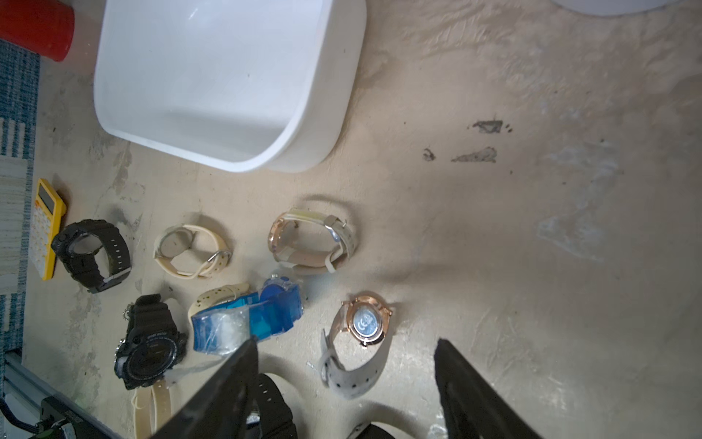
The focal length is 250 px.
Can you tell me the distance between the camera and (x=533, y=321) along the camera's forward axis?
140 millimetres

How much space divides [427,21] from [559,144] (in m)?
0.114

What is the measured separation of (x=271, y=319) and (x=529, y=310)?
0.151 m

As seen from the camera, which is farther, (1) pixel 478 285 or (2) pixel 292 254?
(2) pixel 292 254

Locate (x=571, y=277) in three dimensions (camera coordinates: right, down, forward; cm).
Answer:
(12.3, 3.1, 13.4)

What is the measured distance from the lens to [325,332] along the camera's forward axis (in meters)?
0.194

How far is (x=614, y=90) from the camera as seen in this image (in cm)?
13.0

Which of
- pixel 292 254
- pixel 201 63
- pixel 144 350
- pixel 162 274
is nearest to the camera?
pixel 292 254

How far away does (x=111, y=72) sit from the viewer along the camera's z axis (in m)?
0.240

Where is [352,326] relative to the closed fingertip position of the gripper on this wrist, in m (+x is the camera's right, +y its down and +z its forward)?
(0.003, 0.024, 0.086)

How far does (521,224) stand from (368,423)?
0.525ft

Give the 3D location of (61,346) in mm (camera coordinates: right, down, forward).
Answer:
(-450, 189, 388)

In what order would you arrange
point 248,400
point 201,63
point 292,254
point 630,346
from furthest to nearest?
point 201,63
point 292,254
point 630,346
point 248,400

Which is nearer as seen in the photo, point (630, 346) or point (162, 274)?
point (630, 346)

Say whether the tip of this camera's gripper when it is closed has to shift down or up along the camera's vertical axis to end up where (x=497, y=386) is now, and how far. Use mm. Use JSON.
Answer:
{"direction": "down", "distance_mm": 43}

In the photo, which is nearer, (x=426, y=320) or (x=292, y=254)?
(x=426, y=320)

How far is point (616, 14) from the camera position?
131 mm

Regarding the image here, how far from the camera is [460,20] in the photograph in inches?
6.39

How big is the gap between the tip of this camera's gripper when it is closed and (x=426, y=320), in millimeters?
88

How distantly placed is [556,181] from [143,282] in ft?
1.362

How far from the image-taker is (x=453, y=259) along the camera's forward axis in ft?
0.522

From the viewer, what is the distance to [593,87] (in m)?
0.134

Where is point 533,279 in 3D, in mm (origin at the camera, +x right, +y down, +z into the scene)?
(107, 33, 141)

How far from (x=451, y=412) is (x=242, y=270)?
0.203 metres

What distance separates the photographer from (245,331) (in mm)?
138

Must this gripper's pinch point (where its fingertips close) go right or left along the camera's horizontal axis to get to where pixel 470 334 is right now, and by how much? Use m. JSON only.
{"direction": "right", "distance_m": 0.076}

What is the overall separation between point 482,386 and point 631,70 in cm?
17.0
